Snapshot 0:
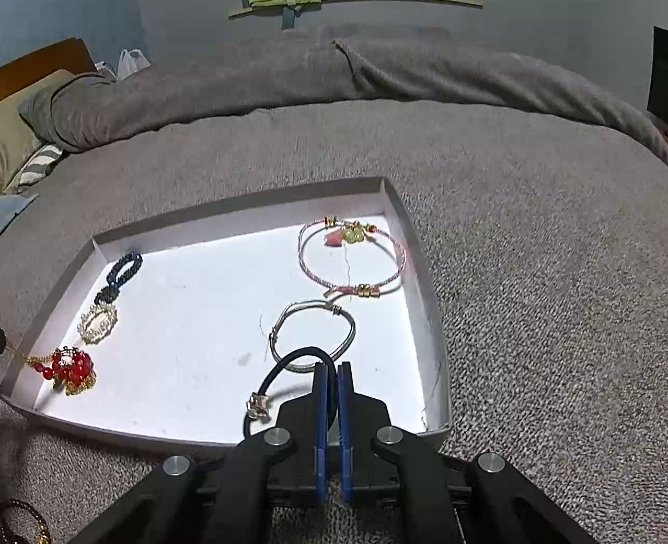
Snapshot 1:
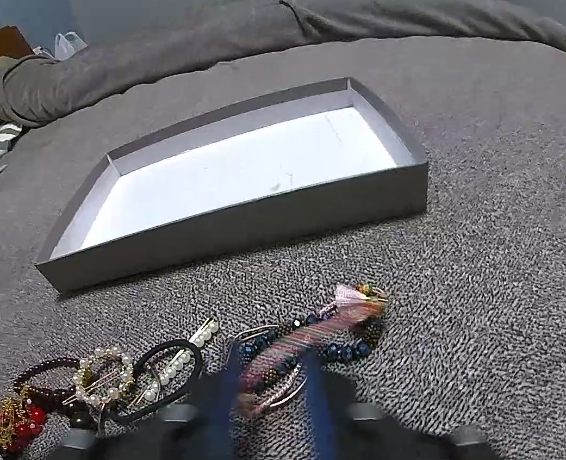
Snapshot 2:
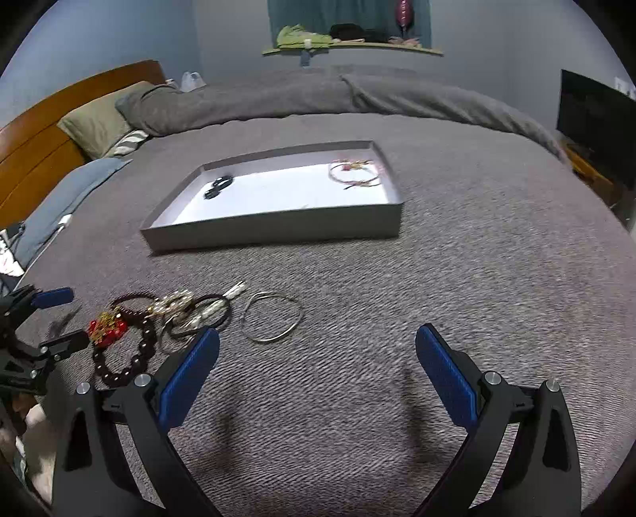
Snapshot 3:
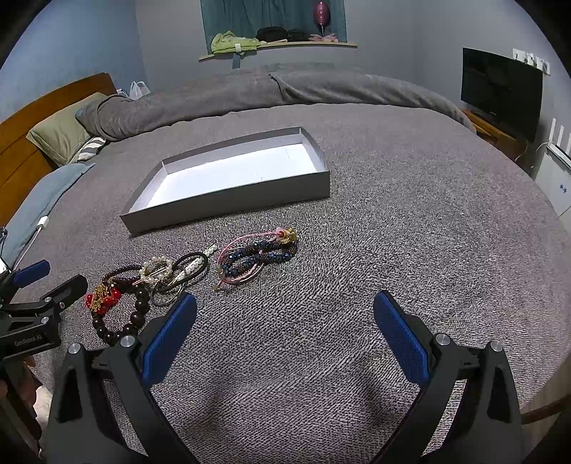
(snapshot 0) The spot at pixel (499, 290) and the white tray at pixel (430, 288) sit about 68 millimeters from each other.
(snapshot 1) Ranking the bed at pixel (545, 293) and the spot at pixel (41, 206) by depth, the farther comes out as the spot at pixel (41, 206).
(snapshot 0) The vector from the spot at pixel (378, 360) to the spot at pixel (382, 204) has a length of 129 millimeters.
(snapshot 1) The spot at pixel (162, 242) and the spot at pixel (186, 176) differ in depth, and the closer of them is the spot at pixel (162, 242).
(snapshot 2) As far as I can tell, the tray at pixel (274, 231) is 224 millimeters from the camera.
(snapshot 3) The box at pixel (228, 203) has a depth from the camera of 256 millimeters.
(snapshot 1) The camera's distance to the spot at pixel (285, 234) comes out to 207 millimeters.
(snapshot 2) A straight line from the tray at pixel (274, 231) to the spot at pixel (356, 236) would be 76 millimeters long.
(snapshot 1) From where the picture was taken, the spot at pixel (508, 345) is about 119 millimeters away.
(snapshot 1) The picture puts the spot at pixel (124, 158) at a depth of 359 millimeters.
